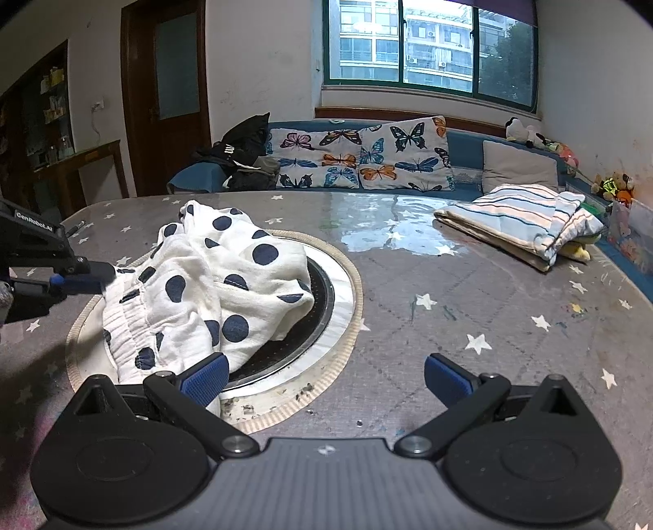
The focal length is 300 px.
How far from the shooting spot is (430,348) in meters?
0.227

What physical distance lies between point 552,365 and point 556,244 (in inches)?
7.75

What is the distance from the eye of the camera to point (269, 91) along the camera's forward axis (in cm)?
180.5

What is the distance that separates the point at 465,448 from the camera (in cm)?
5.1

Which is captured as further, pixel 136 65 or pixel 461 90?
pixel 461 90

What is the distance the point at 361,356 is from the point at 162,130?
280.6 centimetres

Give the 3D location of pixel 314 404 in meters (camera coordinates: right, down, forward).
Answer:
(-0.008, 0.081, 0.189)

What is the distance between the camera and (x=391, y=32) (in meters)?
1.955

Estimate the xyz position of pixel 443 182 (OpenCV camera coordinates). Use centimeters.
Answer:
(70.5, -60.0, 167.1)

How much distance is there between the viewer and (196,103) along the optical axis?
2.077m

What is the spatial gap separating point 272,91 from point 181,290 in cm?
212.0

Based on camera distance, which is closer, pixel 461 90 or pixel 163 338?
pixel 163 338

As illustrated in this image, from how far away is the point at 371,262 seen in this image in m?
0.341

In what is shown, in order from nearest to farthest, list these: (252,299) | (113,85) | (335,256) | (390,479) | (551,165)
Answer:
(390,479), (252,299), (335,256), (551,165), (113,85)

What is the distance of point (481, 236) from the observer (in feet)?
1.255

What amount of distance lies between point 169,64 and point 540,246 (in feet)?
9.655

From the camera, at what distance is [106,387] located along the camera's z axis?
0.214 ft

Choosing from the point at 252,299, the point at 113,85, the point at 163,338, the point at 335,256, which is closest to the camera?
the point at 163,338

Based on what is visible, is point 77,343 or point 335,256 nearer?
point 77,343

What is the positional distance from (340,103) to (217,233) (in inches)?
94.49

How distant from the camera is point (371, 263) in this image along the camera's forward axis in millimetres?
338

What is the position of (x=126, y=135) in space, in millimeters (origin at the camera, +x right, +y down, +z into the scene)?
(-1731, -1265, 1973)

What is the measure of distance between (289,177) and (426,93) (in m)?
1.500
